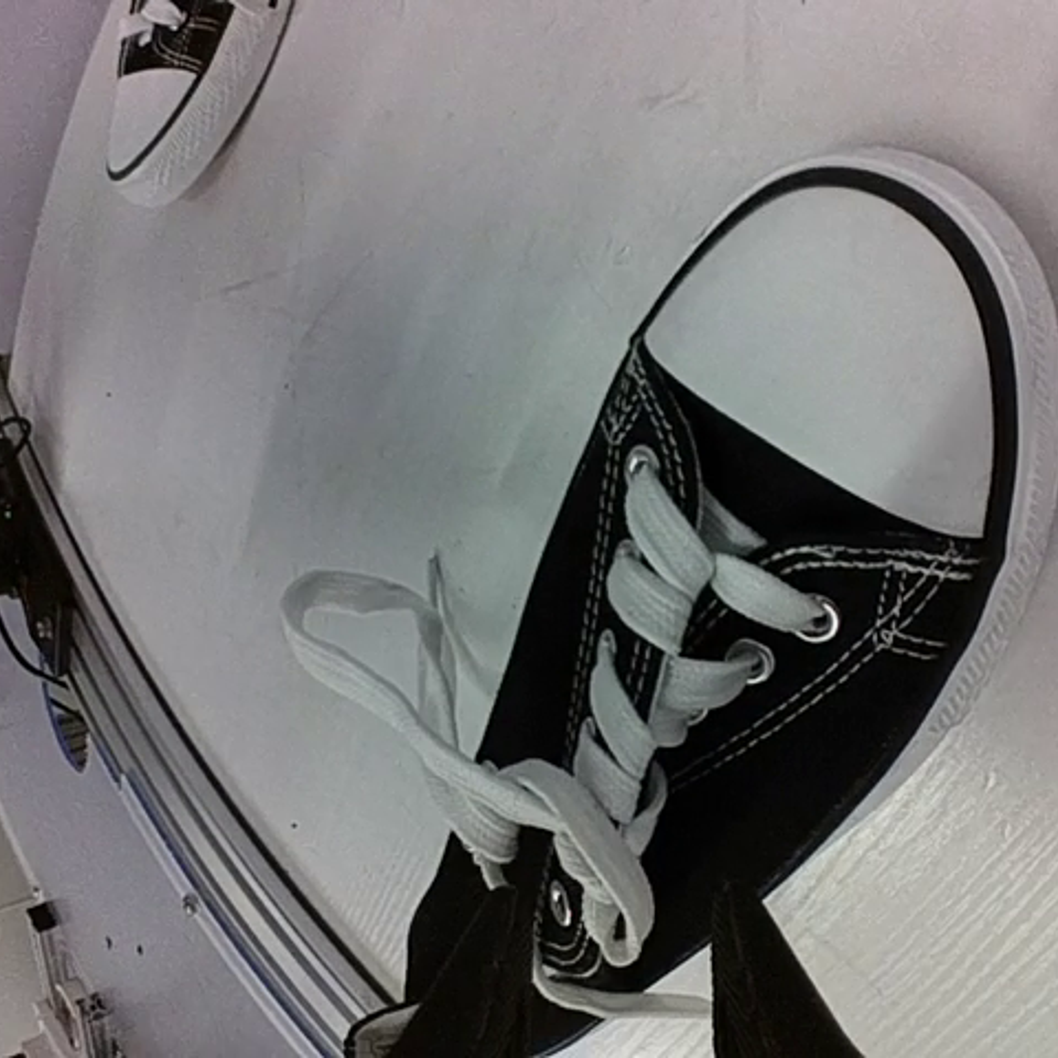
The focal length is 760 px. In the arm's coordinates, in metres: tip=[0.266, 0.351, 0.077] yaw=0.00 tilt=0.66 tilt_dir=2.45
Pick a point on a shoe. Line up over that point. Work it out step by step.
Shoe: pixel (195, 56)
Going straight down, the gripper lands at: (773, 783)
Offset right in the picture ~ -0.222 m
Offset up in the picture ~ 0.231 m
Picture right, in the arm's axes = (cos(yaw), sin(yaw)) = (cos(0.00), sin(0.00)) = (1.000, 0.000)
Picture up, in the arm's axes = (-sin(yaw), cos(yaw)) = (0.000, 1.000)
Move = offset right * picture right + offset up * picture up = -0.222 * (1.000, 0.000) + 0.231 * (0.000, 1.000) = (-0.222, 0.231) m
Target = tip + move = (0.266, 0.351) + (-0.222, 0.231) = (0.044, 0.582) m
Length of the move = sqrt((-0.222)**2 + 0.231**2) = 0.320 m
Lined up before the move (within 0.02 m)? 0.320 >= 0.02, so no
